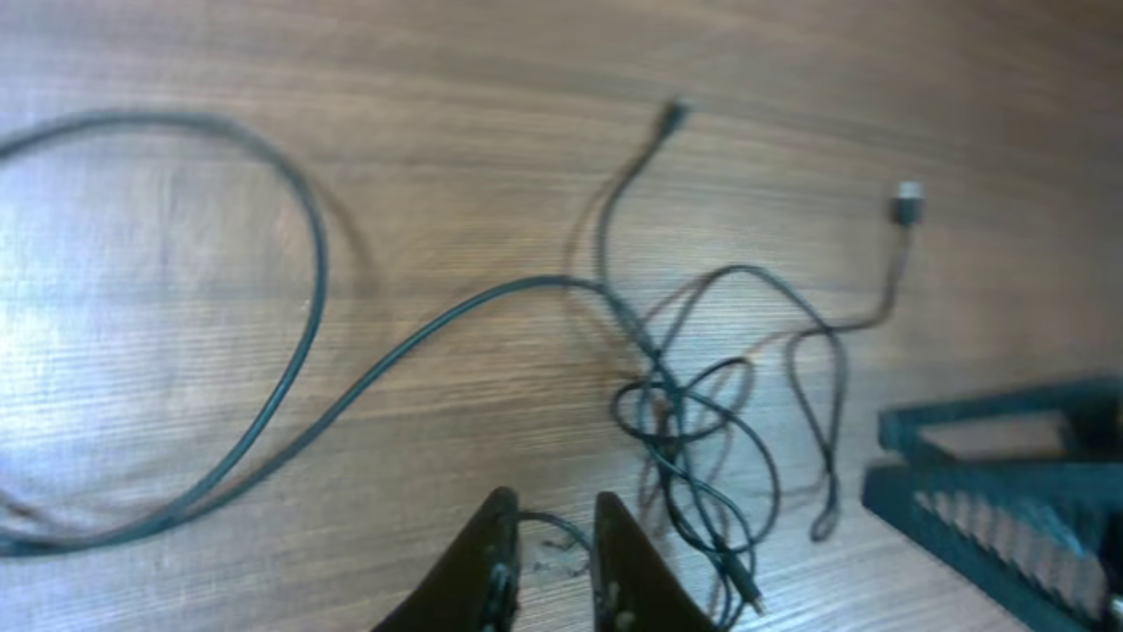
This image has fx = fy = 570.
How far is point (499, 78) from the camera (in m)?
0.27
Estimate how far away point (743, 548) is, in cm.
32.8
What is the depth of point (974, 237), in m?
0.42
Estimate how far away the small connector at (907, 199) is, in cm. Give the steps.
Real span: about 3.3 cm
Endpoints: (905, 227), (910, 181)
Span in the image = sqrt((910 - 905)^2 + (227 - 181)^2) = 46 px
Distance = focal length * real span / span in the image = 570 * 3.3 / 46 = 40.9 cm
